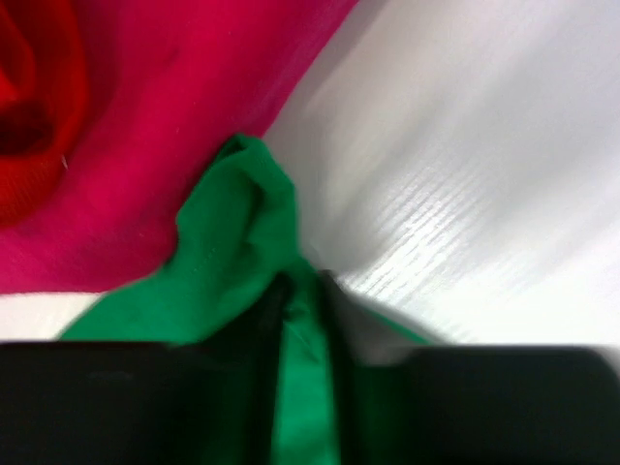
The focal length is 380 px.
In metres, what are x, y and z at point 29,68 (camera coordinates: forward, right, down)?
(0.063, -0.047, -0.028)

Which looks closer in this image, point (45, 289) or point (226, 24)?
point (226, 24)

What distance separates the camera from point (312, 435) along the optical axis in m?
0.18

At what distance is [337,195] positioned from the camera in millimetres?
135

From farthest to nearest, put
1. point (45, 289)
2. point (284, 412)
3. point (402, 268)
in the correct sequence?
1. point (284, 412)
2. point (402, 268)
3. point (45, 289)

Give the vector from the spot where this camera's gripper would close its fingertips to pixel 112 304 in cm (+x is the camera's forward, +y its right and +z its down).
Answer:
(0.2, -7.6, 1.0)

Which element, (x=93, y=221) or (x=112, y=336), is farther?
(x=112, y=336)

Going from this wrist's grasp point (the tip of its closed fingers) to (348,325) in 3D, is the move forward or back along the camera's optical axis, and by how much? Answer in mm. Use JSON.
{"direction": "back", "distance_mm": 57}

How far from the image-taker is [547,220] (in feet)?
0.44

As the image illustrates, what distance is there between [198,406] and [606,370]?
0.04 m

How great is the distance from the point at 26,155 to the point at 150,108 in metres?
0.03

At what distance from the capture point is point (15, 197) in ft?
0.26

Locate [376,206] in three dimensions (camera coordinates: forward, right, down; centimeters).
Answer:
(13.5, 2.3, -1.0)

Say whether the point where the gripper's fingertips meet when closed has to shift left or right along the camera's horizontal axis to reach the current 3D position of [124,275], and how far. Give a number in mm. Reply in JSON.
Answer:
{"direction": "left", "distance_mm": 54}

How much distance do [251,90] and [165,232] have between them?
0.164 ft

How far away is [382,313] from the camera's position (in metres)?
0.15

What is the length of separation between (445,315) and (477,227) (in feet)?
0.13

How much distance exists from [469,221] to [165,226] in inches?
4.02

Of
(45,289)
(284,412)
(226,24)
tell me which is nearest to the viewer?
(226,24)

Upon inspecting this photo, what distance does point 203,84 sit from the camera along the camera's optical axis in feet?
0.28

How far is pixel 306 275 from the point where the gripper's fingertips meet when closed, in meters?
0.005

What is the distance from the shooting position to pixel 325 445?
176mm

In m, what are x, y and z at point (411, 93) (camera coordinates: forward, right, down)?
(0.119, 0.031, -0.044)

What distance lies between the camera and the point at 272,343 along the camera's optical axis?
3.21 inches

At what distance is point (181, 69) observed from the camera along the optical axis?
0.08 m

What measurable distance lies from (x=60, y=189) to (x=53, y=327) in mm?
113

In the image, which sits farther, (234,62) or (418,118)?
(418,118)
